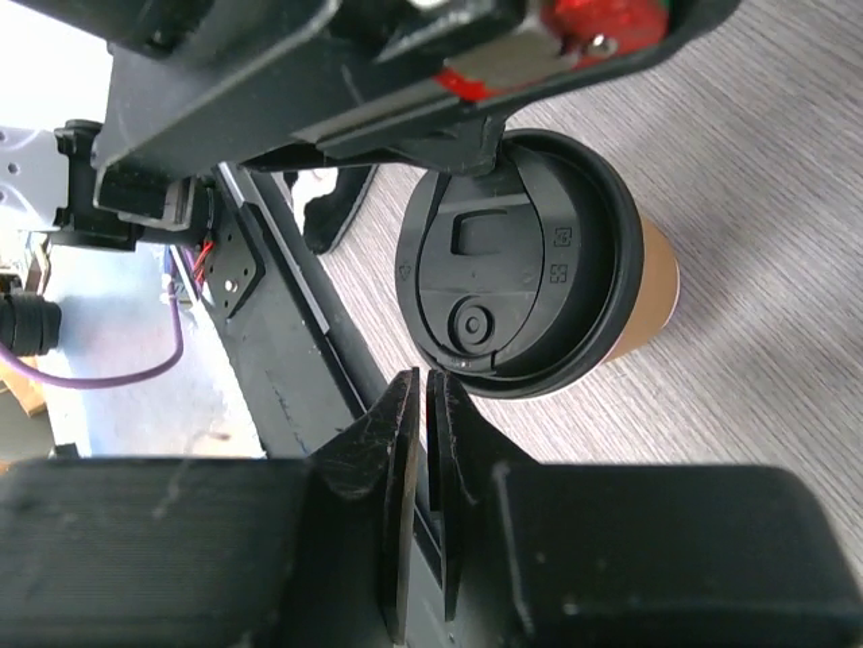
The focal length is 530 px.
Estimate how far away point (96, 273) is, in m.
0.674
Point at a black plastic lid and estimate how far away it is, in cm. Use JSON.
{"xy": [519, 257], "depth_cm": 15.7}
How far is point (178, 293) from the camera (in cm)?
51.9
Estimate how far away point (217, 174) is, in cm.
47.5
